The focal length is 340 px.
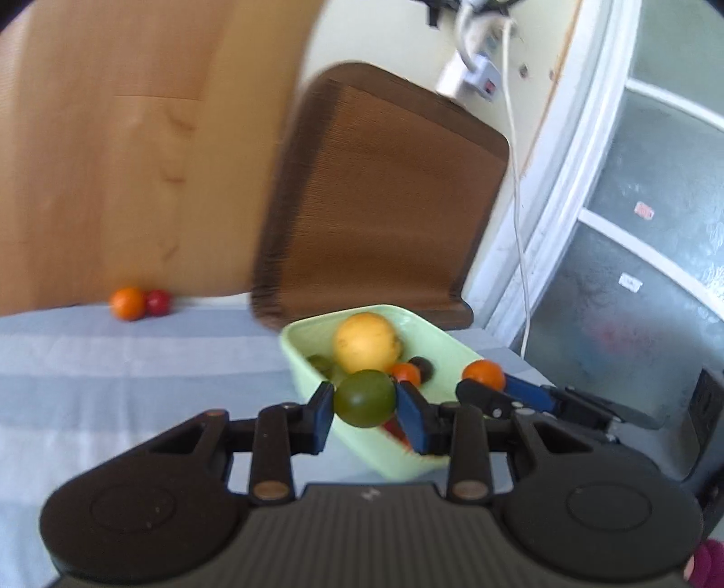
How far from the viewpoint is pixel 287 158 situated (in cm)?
31.2

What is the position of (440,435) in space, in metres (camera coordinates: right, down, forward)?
(0.022, 0.039, 0.100)

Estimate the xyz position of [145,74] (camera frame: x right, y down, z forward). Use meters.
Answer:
(-0.205, -0.216, 0.198)

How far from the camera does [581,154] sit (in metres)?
0.465

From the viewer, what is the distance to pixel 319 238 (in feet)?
1.287

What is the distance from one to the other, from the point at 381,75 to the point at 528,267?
0.430 meters

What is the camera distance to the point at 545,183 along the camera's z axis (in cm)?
52.9

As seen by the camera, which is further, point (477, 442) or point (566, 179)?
point (566, 179)

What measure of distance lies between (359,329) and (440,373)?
0.114 meters

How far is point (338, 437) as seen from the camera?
25.5 cm

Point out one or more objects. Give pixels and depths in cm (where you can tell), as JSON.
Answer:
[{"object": "light wooden board", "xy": [113, 158], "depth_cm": 22.7}, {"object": "orange fruit", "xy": [129, 303], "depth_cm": 28.2}, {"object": "glass door", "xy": [656, 226]}, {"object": "white cable", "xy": [516, 204]}, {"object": "blue-and-white striped cloth", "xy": [136, 385], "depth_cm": 22.1}, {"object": "green fruit", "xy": [364, 398], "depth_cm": 13.8}]

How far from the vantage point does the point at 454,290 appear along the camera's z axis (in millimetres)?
608

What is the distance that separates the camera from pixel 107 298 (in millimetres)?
292

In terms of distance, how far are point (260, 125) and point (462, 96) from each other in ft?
0.812

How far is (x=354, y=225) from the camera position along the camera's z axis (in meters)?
0.407

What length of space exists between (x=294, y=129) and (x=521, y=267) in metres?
0.329

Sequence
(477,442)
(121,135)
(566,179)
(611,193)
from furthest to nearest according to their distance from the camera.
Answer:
(566,179) > (611,193) > (121,135) > (477,442)

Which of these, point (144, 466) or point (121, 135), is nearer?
point (144, 466)
